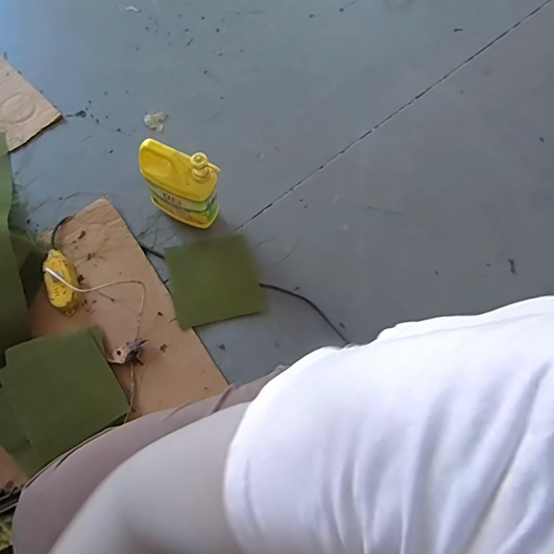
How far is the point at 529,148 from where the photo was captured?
1078 millimetres

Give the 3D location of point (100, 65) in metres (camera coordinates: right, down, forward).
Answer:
(-0.463, -0.554, 1.052)

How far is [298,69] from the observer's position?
3.615ft

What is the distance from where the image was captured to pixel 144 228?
936 mm

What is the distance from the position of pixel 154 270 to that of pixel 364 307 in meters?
0.438

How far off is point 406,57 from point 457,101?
0.172 metres

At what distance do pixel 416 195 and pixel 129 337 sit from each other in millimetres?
686

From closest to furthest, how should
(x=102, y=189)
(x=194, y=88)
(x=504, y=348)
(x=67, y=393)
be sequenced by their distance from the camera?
1. (x=504, y=348)
2. (x=67, y=393)
3. (x=102, y=189)
4. (x=194, y=88)

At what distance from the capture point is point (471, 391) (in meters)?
0.167

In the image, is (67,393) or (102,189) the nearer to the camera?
(67,393)

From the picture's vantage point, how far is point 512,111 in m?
1.096

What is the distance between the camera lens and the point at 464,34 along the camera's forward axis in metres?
1.158

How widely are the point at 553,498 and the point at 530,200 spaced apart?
40.99 inches

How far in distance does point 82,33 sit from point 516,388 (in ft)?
4.268

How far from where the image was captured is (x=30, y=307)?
0.829 m

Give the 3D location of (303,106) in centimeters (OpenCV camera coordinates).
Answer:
(6.2, -42.5, 106.7)

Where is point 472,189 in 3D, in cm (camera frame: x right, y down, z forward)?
(42.9, -20.1, 103.2)

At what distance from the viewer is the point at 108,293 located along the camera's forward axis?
890 millimetres

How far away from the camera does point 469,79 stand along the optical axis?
3.732ft

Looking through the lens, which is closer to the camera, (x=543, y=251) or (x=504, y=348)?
(x=504, y=348)

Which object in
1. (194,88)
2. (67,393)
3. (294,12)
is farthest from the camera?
(294,12)

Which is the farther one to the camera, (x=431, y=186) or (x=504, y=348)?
(x=431, y=186)

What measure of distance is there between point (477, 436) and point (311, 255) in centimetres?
79.5
